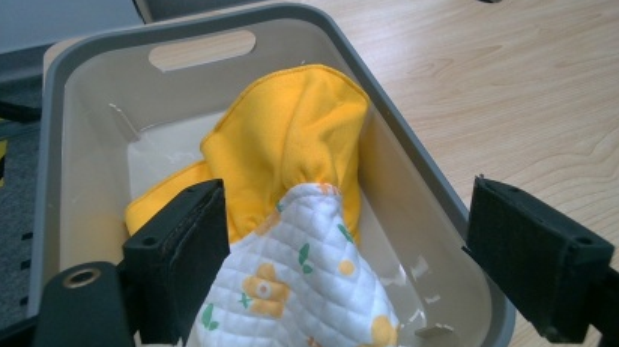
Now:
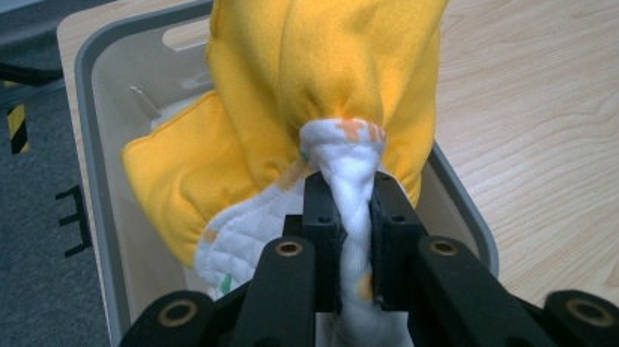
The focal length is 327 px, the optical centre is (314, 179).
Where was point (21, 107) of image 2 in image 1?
[4, 143]
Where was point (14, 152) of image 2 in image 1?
out of view
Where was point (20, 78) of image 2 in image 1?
[7, 115]
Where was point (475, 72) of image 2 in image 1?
[467, 111]
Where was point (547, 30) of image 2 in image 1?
[533, 76]
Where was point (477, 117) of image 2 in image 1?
[471, 153]
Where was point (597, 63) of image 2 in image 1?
[584, 108]
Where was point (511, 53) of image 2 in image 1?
[501, 95]
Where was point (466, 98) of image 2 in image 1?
[459, 134]
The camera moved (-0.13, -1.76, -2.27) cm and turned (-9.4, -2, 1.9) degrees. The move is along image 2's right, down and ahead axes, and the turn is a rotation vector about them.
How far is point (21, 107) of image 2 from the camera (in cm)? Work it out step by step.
Match in image 1: (4, 143)
Lens distortion: small
With the camera's turn undone = (4, 143) rotated by (9.4, 2, -1.9) degrees = (15, 100)
Shift in y = 100 − 107 = -7 px, too small to triangulate
Depth ≈ 106.1 cm
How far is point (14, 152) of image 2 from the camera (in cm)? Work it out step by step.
Match in image 1: out of view, so can't triangulate
Depth ≈ 99.3 cm
